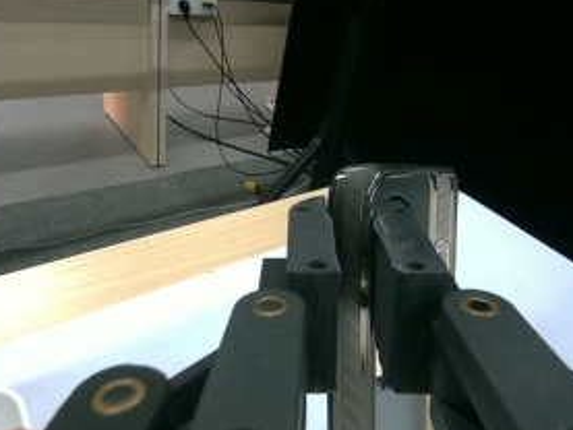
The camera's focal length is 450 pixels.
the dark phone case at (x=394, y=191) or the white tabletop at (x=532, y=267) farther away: white tabletop
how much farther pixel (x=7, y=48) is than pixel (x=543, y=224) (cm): 27.0
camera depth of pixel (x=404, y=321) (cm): 7.6
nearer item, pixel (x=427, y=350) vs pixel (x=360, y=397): pixel (x=427, y=350)
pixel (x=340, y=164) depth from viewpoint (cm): 158.9
